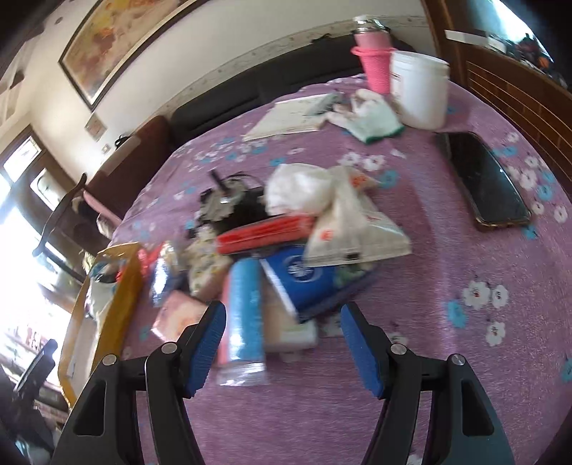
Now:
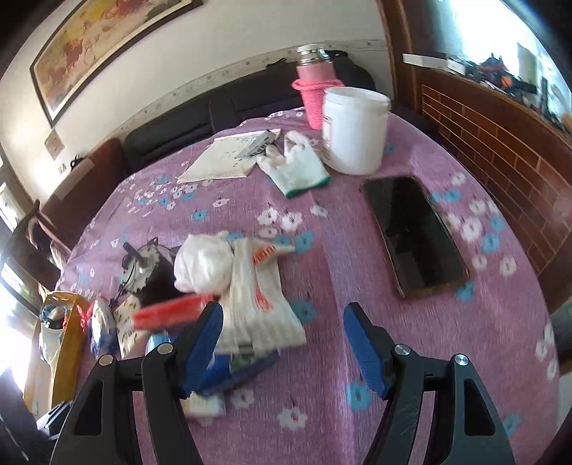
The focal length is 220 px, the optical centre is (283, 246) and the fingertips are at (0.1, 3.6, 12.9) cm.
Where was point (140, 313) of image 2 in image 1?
[228, 235]
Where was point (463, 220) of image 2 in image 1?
[521, 171]
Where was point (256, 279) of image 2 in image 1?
[358, 197]
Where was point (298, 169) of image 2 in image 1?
[372, 120]
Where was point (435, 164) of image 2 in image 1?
[492, 124]
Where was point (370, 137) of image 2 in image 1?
[436, 96]
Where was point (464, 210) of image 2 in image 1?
[521, 164]
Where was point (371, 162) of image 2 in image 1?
[438, 119]
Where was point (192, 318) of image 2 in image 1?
[291, 236]
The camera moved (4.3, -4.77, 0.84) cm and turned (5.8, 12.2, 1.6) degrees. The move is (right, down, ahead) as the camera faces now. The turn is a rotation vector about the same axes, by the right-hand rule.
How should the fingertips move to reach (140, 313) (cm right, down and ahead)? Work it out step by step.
Same point in image 1: (228, 235)
Lens distortion: too large to triangulate
Depth by eye ≈ 15.5 cm
Right of the camera ≈ -12.4 cm
Down from the camera ≈ 5.8 cm
From the fingertips = (right, down, depth) − fingertips = (-12.4, 5.8, 15.5) − (0.1, 3.6, 12.9) = (-12.5, 2.2, 2.6) cm
Between the fingers? no
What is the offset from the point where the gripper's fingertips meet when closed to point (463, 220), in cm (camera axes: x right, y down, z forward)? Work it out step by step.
Same point in image 1: (521, 171)
Lens distortion: too large to triangulate
Depth by eye ≈ 17.2 cm
Right of the camera ≈ 19.0 cm
Down from the camera ≈ -2.8 cm
From the fingertips = (right, down, depth) − fingertips = (19.0, -2.8, 17.2) − (0.1, 3.6, 12.9) = (18.9, -6.4, 4.3) cm
Between the fingers? no
